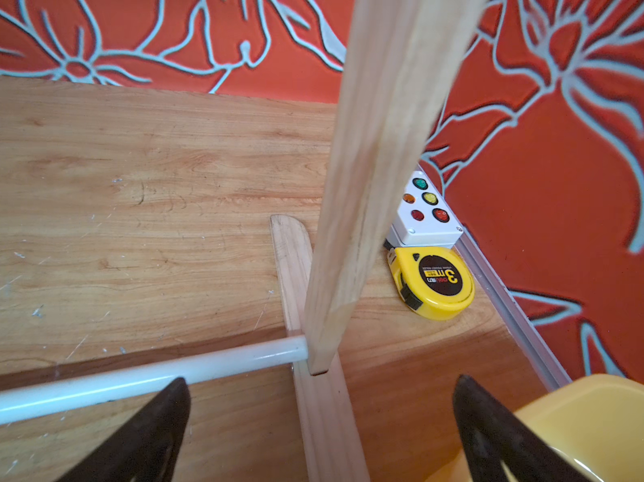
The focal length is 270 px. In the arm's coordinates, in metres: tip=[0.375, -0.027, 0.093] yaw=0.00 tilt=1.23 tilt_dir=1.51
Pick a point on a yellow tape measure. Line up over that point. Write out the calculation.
Yellow tape measure: pixel (435, 280)
Going straight down, the gripper lands at: (299, 433)
Offset right in the picture ≈ 0.095 m
Offset up in the picture ≈ 0.092 m
Picture right, in the arm's axes = (cos(yaw), sin(yaw)) = (cos(0.00), sin(0.00)) = (1.000, 0.000)
Picture up, in the arm's axes = (-sin(yaw), cos(yaw)) = (0.000, 1.000)
Move = offset right * picture right + offset up * picture up = 0.095 * (1.000, 0.000) + 0.092 * (0.000, 1.000) = (0.095, 0.092) m
New position = tip + move = (0.375, -0.027) + (0.095, 0.092) = (0.470, 0.065) m
Distance to move = sqrt(0.095^2 + 0.092^2) = 0.132 m
Lined up to begin with (within 0.02 m)? 0.132 >= 0.02, so no
